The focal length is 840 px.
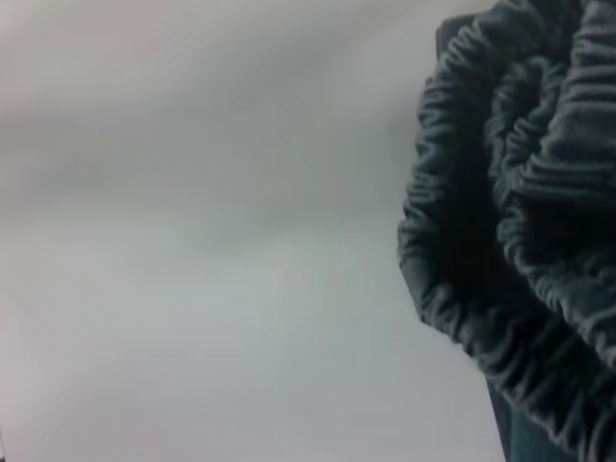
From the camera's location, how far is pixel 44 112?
16.09 inches

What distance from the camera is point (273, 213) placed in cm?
34.1

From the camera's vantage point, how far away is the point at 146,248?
0.359 meters

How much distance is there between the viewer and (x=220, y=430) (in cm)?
31.7

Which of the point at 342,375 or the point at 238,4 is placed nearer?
the point at 342,375

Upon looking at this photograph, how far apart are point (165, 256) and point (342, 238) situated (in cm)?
7.8

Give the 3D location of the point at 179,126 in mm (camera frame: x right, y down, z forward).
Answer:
(-57, -46, 375)

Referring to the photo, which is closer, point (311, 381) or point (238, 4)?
point (311, 381)

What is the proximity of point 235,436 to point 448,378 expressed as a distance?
0.082 meters

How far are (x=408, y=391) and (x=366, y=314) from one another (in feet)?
0.106

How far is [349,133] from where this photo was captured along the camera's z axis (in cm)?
34.2

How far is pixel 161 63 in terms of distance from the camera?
1.286 feet

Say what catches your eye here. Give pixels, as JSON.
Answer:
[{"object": "ruffled waist", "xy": [560, 206]}]

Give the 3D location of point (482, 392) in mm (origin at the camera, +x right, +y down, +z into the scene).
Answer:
(58, 54, 288)

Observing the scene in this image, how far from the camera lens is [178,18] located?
398mm

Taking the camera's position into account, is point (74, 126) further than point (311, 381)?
Yes

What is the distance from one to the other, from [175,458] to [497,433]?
4.74 inches

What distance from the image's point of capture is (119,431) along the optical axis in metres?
0.332
